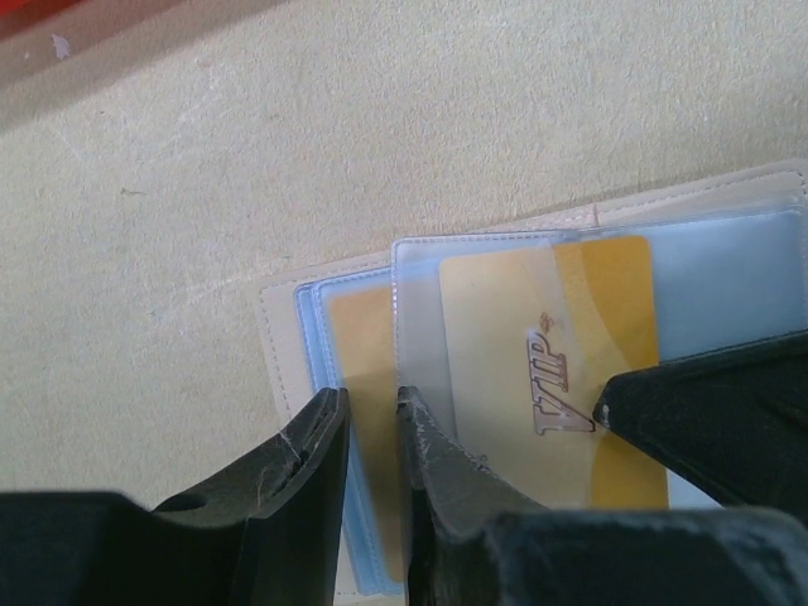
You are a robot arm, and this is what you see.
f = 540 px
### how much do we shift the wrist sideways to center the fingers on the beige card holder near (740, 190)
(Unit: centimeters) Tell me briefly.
Should be 10.3 centimeters to the right.

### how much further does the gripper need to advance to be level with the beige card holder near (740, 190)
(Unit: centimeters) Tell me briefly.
Roughly 4.5 centimeters.

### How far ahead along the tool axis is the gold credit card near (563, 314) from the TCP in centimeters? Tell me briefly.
Still 1.3 centimeters.

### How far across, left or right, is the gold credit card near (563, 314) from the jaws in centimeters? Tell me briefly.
Best guess: 5.1 centimeters to the right.

